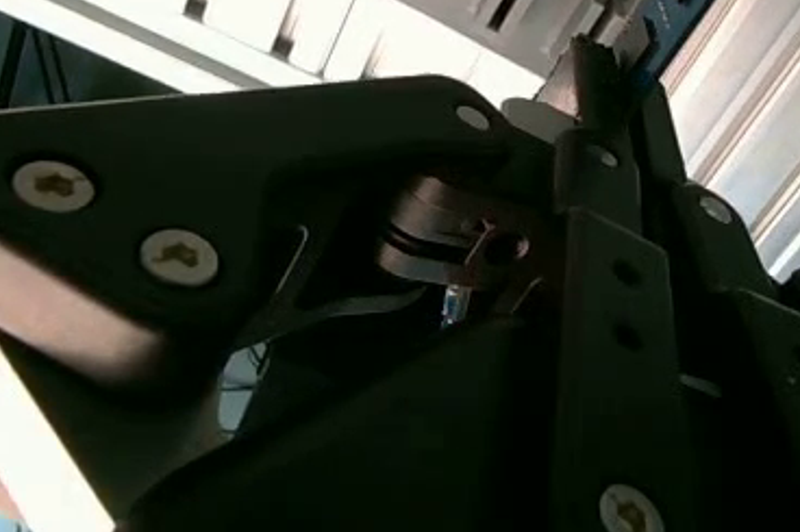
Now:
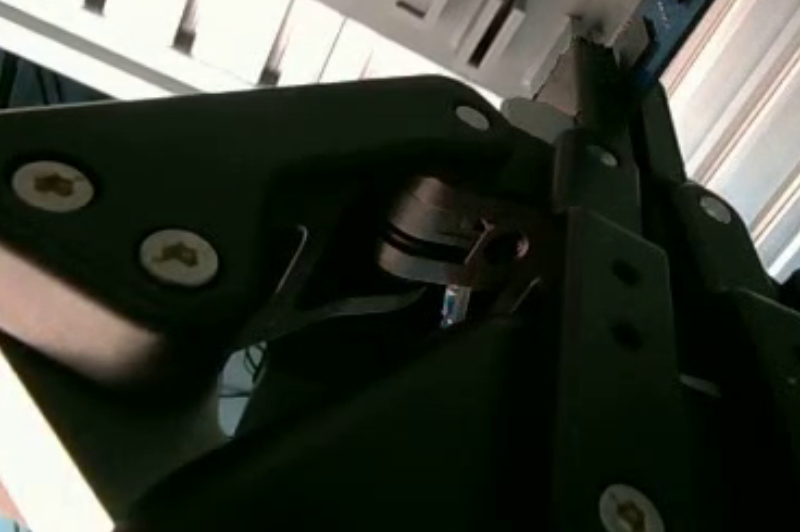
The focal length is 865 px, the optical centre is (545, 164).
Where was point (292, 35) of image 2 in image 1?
[306, 1]
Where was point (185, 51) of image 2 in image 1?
[197, 18]
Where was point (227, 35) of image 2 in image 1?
[239, 1]
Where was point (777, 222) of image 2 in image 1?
[799, 195]
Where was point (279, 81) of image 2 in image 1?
[292, 49]
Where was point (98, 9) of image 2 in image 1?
out of view
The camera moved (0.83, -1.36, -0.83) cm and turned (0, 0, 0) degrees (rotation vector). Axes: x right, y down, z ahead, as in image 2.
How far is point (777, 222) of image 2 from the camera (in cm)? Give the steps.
Match in image 1: (799, 195)
Lens distortion: small
Corrected for the turn = (799, 195) rotated by (0, 0, 0) degrees = (799, 195)
Disparity in y = 195 - 222 = -27 px
Pixels from centre = 195 - 164 = 31 px
Depth = (focal length * move down - pixels from centre * move ahead) / disparity = (865 * (-1.36) - 31 * (-0.83)) / (-27) = (-1176.4 - (-25.73)) / (-27) = -1150.67 / (-27) = 42.6 cm
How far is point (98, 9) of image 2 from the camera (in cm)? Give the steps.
Match in image 1: out of view, so can't triangulate
Estimated depth: about 37.4 cm
